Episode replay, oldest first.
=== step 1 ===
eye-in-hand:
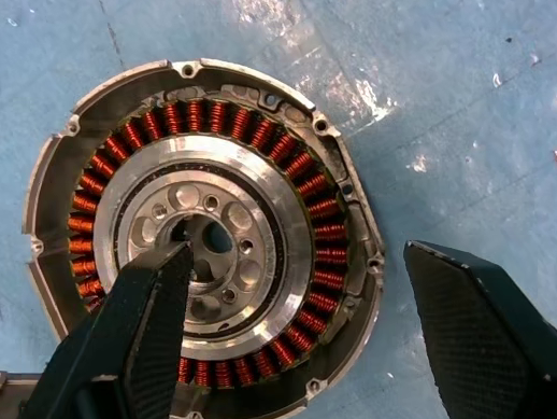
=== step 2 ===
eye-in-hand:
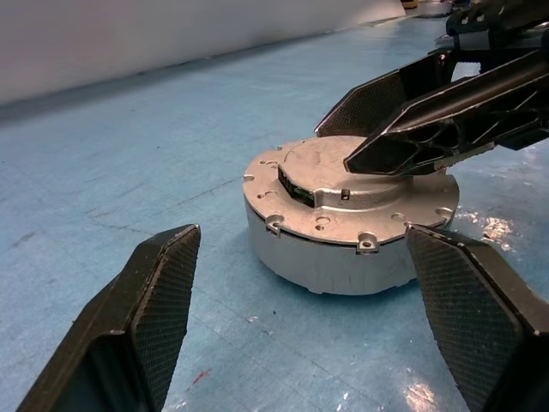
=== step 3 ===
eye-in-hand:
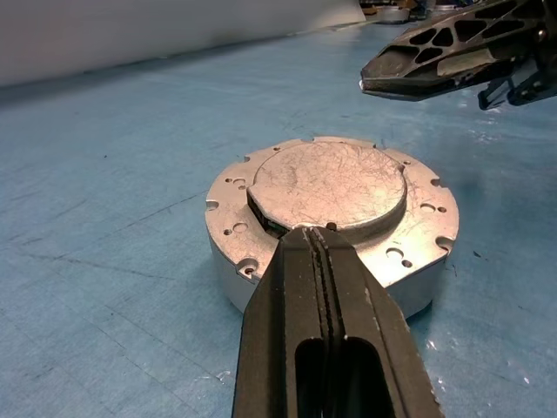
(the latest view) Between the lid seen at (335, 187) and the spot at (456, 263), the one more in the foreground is the lid seen at (335, 187).
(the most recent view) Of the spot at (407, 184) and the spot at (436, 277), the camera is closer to the spot at (436, 277).
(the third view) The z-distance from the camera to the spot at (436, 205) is 5.1 inches.
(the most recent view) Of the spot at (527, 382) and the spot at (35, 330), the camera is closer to the spot at (527, 382).
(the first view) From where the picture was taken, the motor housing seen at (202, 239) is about 4.7 inches away.
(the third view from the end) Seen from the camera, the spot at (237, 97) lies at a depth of 4.1 inches.
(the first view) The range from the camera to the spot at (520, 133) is 4.7 inches.
